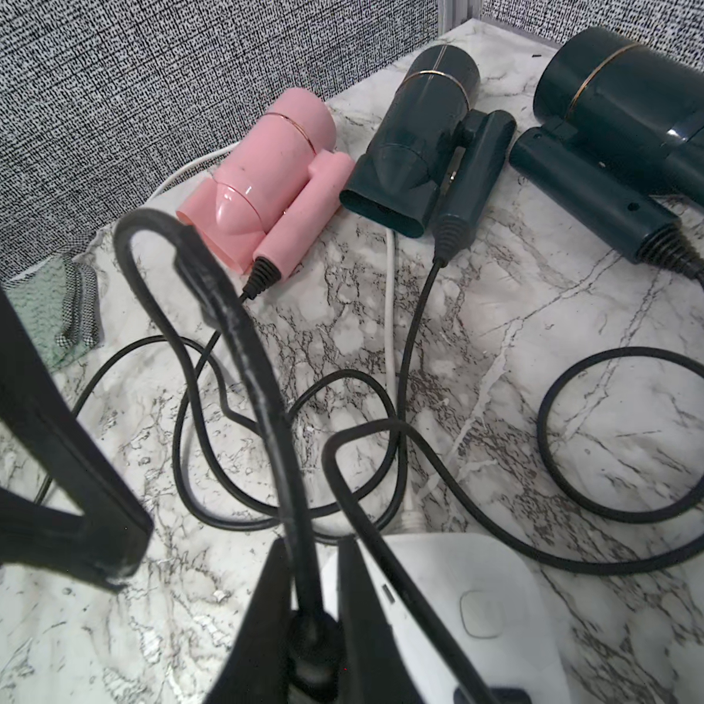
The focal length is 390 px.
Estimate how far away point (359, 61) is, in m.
0.541
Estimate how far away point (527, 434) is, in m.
0.223
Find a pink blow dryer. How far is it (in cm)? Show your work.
Location: (257, 211)
Endpoints: (233, 151), (321, 230)
Span in the image = √((321 − 233)² + (230 − 151)²) = 118 px
Real span ≈ 9.7 cm
Depth = focal length × real span ÷ span in the image = 390 × 9.7 ÷ 118 = 32.1 cm
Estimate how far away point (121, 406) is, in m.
0.308
